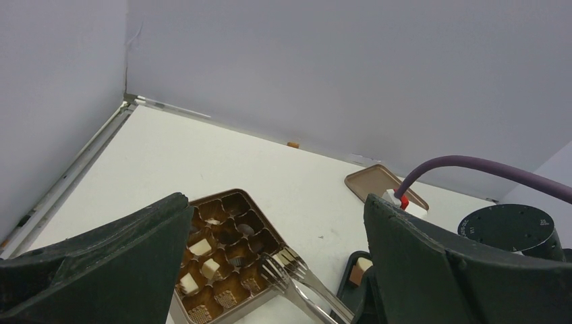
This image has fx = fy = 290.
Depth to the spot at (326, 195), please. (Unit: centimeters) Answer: 68.6 centimeters.
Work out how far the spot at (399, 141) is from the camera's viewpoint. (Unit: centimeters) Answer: 82.6 centimeters.
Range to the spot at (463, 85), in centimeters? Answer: 72.1 centimeters.
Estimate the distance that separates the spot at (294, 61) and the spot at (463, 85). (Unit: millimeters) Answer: 428 millimeters.
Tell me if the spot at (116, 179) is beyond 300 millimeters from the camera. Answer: Yes.
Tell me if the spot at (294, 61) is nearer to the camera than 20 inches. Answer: No.
